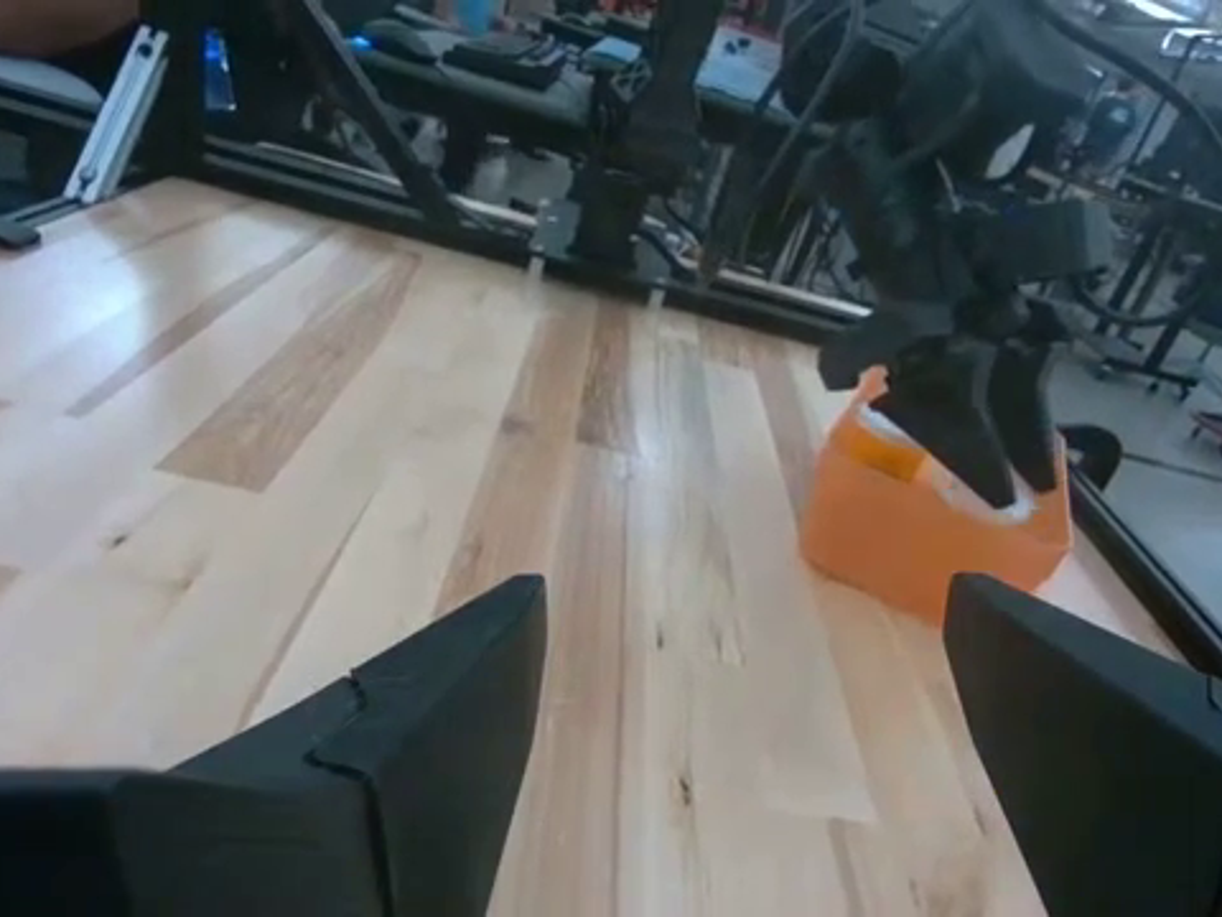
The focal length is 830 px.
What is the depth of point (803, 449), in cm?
56.3
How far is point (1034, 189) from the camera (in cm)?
39.4
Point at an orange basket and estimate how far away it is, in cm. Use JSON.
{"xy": [889, 538], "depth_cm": 41.9}
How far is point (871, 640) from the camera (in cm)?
39.9
